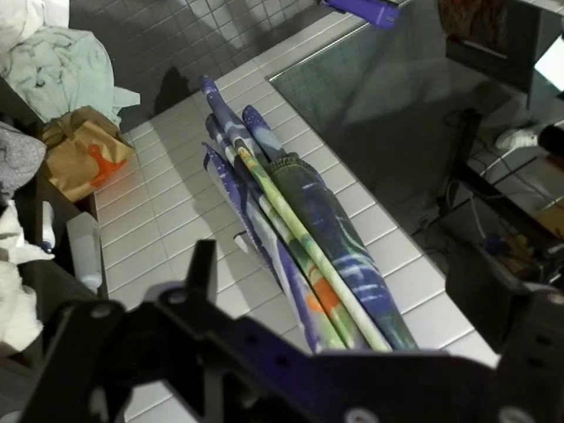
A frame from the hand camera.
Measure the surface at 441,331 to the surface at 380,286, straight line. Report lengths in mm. In the real scene, the surface at 441,331 and the surface at 380,286 are separated by 141 mm, point to point.
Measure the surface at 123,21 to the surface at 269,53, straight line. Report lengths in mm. In the real scene, the surface at 123,21 and the surface at 269,53 are separated by 472 mm, point to point.
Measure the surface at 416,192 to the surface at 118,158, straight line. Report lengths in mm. In the real scene, the surface at 416,192 and the surface at 118,158 are separated by 1676 mm, point to point.
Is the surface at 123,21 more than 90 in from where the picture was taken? Nope.
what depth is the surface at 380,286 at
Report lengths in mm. The range from the camera to the surface at 380,286 is 649 mm.
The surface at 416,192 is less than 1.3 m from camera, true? Nope.
